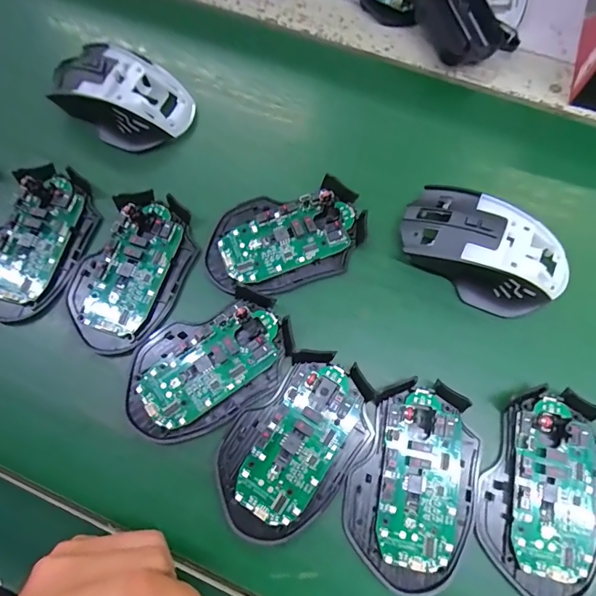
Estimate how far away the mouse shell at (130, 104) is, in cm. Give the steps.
Edge pixels: (72, 56), (176, 138)
Actual span ≈ 10.3 cm
Span in pixels = √((176 - 72)² + (138 - 56)²) = 132 px
Focal length ≈ 430 px
Depth = focal length · actual span / span in pixels = 430 · 10.3 / 132 = 33.6 cm
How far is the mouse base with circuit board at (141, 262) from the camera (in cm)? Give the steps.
Edge pixels: (172, 195), (95, 352)
Actual span ≈ 12.1 cm
Span in pixels = √((172 - 95)² + (352 - 195)²) = 175 px
Depth = focal length · actual span / span in pixels = 430 · 12.1 / 175 = 29.7 cm
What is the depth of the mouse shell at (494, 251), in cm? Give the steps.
Edge pixels: (411, 202), (556, 298)
Actual span ≈ 11.7 cm
Span in pixels = √((556 - 411)² + (298 - 202)²) = 174 px
Depth = focal length · actual span / span in pixels = 430 · 11.7 / 174 = 28.9 cm
